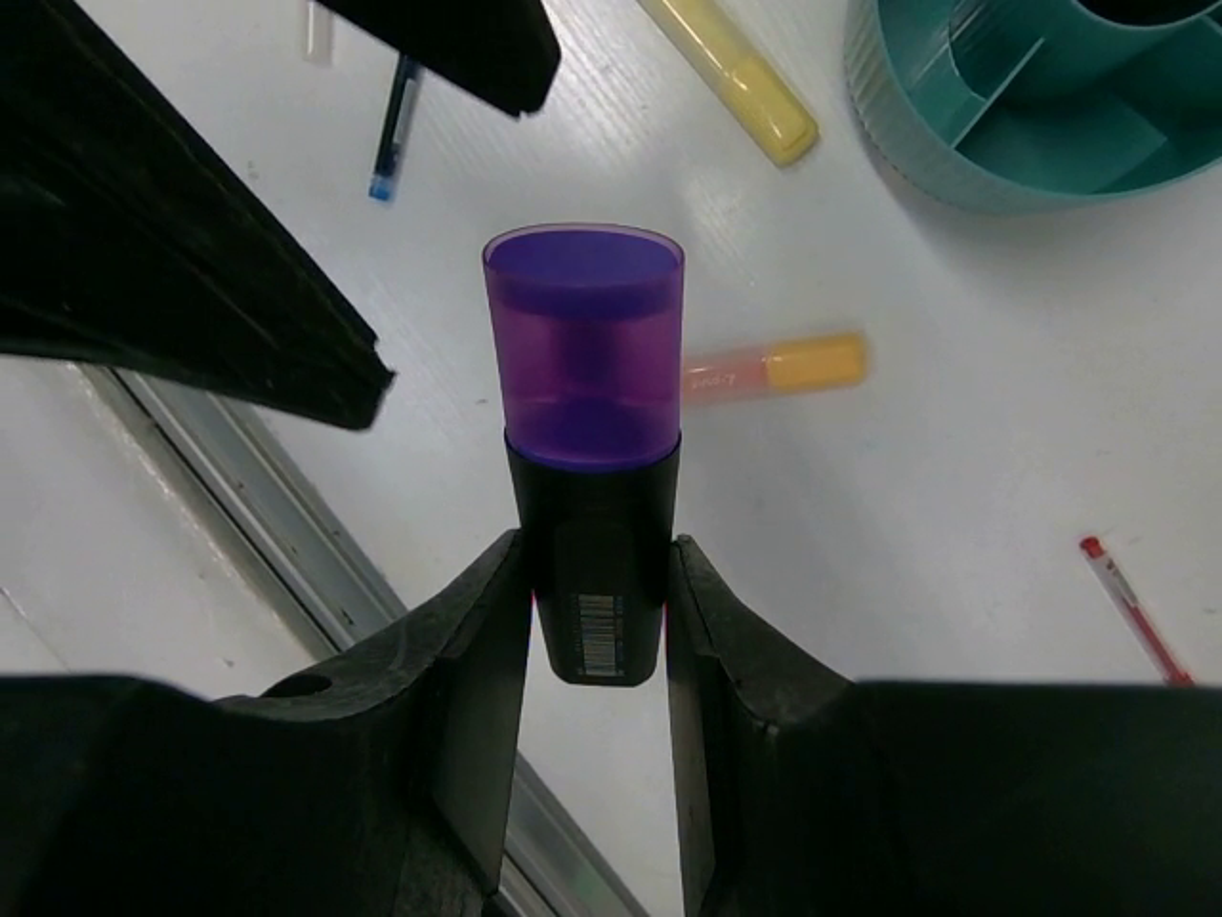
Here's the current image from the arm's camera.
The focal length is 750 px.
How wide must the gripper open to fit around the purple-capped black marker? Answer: 26 mm
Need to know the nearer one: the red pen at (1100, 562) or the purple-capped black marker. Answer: the purple-capped black marker
